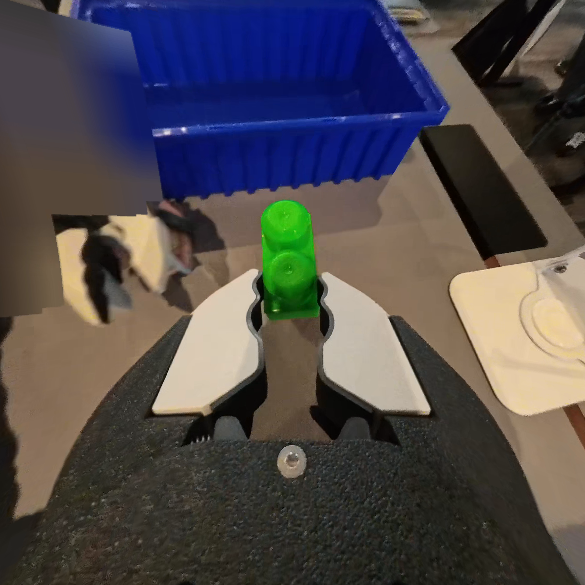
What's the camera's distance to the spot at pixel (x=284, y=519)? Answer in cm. Around 4.1 centimetres.
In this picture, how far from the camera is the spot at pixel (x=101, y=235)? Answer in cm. Approximately 18.8 centimetres.
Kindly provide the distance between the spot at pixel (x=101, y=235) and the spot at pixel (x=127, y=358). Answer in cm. Looks like 13.3 centimetres.
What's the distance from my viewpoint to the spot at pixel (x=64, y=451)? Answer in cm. That's 22.3 centimetres.
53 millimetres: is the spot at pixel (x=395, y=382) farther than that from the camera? Yes
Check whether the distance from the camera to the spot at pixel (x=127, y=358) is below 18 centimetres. No
